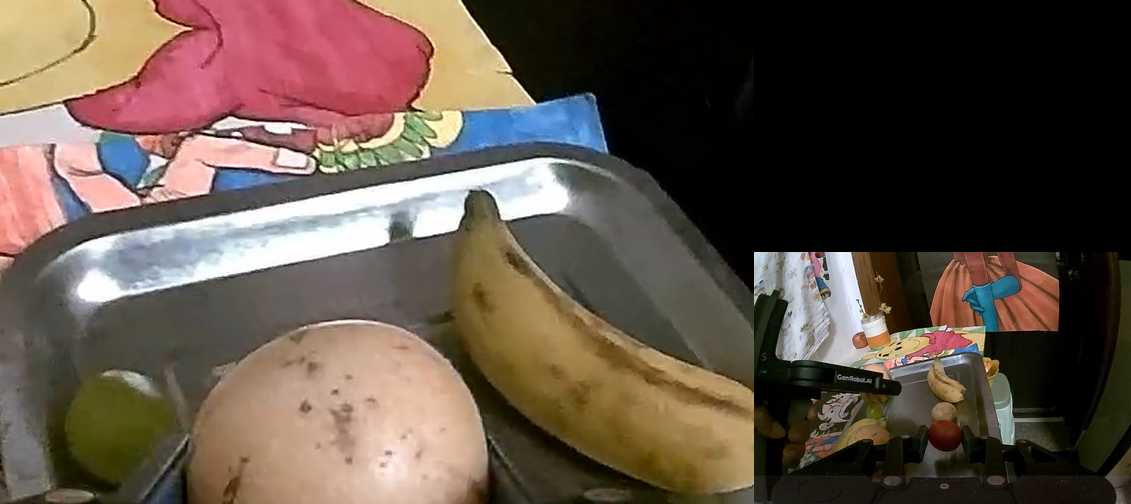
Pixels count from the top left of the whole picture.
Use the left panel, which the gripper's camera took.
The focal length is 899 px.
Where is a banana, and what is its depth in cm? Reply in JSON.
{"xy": [606, 369], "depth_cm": 20.5}
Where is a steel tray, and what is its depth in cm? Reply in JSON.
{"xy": [280, 235], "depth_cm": 26.2}
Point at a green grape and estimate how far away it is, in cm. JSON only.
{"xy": [114, 423], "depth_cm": 19.3}
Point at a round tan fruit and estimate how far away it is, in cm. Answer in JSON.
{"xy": [339, 478], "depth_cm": 12.0}
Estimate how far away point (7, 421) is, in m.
0.20
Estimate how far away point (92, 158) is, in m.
0.28
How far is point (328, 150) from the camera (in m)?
0.29
